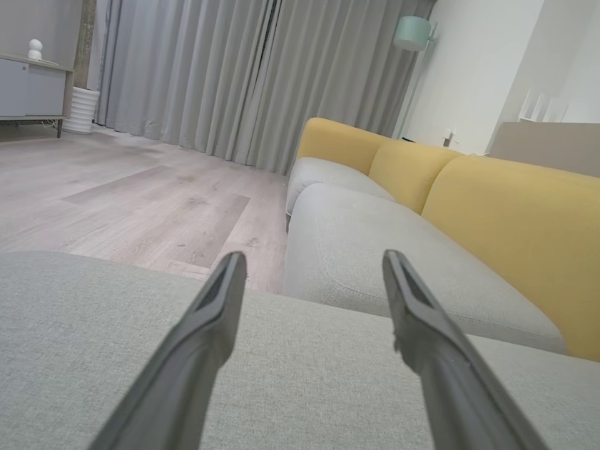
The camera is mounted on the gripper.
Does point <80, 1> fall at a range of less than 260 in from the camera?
yes

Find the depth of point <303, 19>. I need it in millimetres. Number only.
3351

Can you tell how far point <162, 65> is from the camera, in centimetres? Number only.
342.5

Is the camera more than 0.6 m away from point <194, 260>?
yes

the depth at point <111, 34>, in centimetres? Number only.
332.8

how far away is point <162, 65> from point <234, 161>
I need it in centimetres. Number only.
112.4

